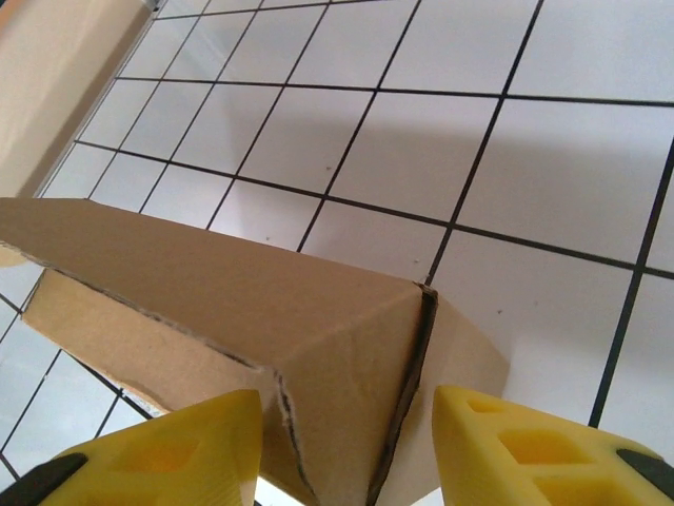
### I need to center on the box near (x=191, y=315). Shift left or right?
left

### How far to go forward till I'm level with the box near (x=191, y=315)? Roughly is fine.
~1 cm

